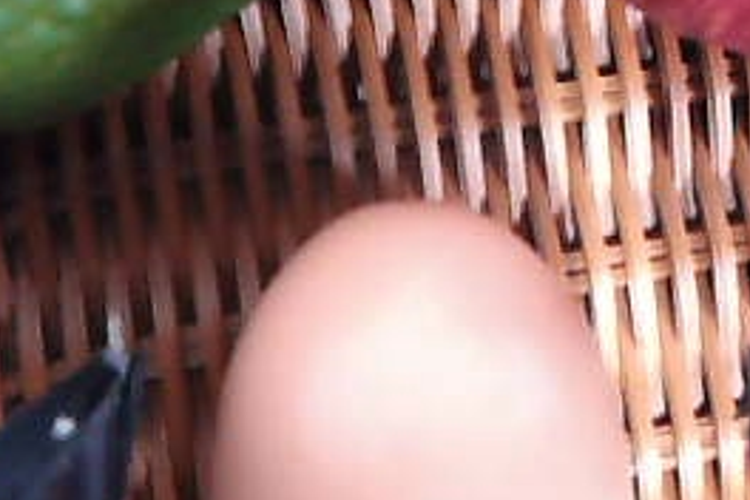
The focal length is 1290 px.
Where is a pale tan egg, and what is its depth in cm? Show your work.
Location: (416, 481)
Edge pixels: (208, 480), (629, 480)
Apparent size = 629 - 208 = 421 px
Real size ~ 4.2 cm
Distance = focal length * real size / apparent size = 1290 * 4.2 / 421 = 12.9 cm
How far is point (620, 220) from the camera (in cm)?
16.1
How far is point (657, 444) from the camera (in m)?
0.160
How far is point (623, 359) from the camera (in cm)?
16.1
